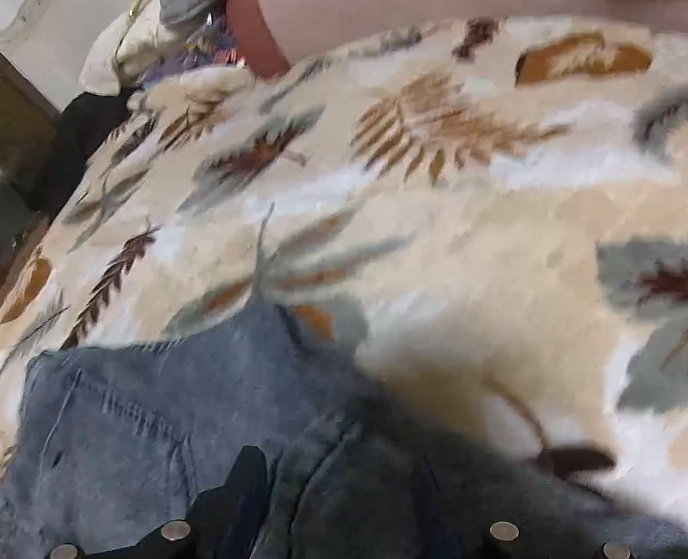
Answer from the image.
**Question:** Which is farther away in this picture, the surface at (188, 544) or the surface at (589, 543)?
**Answer:** surface at (589, 543)

**Question:** Determine whether the surface at (111, 522) or the jeans at (329, 515) is closer to the camera.
**Answer:** jeans at (329, 515)

**Question:** Let me know the depth of the surface at (180, 319). (in centimeters)
**Answer:** 25.9

**Question:** Tell me: the surface at (71, 120) or the blanket at (520, 208), which is nearer the camera?
**Answer:** blanket at (520, 208)

**Question:** Checking: how far is the jeans at (329, 515) from the blanket at (520, 208) in centimeters?
**Answer:** 17.8

**Question:** Tell me the distance from the camera to the surface at (618, 420). (in centimeters)
**Answer:** 12.1

